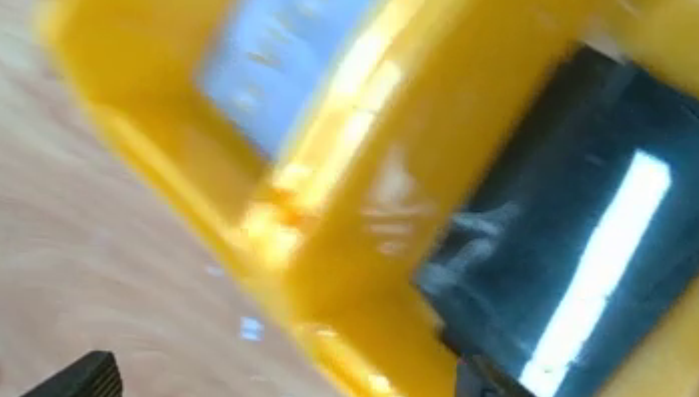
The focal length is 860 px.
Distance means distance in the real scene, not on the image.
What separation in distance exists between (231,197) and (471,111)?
9.7 centimetres

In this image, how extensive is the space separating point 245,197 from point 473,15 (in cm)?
12.1

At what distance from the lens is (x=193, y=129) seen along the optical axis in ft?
1.082

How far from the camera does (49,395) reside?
118 mm

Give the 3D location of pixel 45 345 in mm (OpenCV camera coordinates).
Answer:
(-147, 71, 407)

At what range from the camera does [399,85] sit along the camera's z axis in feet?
0.713

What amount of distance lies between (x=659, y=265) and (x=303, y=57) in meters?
0.146

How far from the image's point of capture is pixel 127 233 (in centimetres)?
37.7

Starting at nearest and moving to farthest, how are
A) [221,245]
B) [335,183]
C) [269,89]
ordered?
1. [335,183]
2. [221,245]
3. [269,89]

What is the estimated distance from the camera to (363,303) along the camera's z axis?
280mm

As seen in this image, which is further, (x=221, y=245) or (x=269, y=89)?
(x=269, y=89)

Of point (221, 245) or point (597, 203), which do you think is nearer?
point (597, 203)

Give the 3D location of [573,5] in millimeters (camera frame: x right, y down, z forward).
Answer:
(63, -54, 251)

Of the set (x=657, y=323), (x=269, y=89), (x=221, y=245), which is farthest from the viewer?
(x=269, y=89)

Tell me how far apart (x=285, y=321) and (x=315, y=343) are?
12 millimetres

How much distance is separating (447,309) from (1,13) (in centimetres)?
27.5

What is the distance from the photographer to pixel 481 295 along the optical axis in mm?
281

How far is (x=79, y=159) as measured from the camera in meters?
0.393

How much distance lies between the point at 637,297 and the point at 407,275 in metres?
0.076

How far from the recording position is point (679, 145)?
9.81 inches

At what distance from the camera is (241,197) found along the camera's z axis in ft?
1.004

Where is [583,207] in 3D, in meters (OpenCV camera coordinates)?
(0.070, 0.003, 0.263)

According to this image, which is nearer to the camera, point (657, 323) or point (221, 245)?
point (657, 323)
